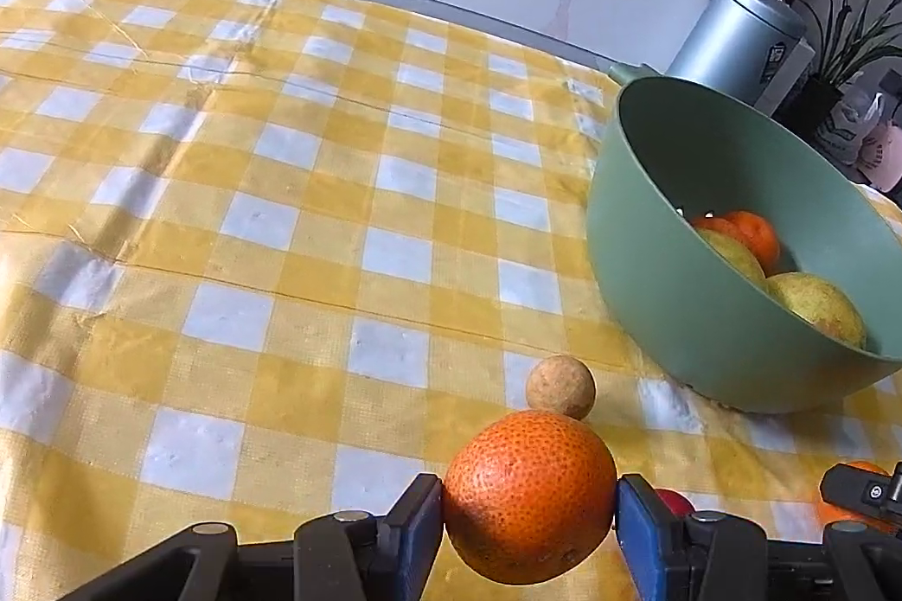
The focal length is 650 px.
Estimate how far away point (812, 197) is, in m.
0.371
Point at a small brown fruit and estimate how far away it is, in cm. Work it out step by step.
Pixel: (559, 385)
Opposite edges: (528, 376), (595, 392)
Apparent size = √((595 − 528)² + (392 − 376)²) = 69 px
Real size ≈ 2.6 cm
Distance from the camera = focal length × real size / apparent size = 650 × 2.6 / 69 = 24.5 cm
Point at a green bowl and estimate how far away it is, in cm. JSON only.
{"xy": [684, 147], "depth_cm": 36.2}
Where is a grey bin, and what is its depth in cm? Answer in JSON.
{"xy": [746, 29], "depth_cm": 139.2}
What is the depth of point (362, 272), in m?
0.263
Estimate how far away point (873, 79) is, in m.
2.041
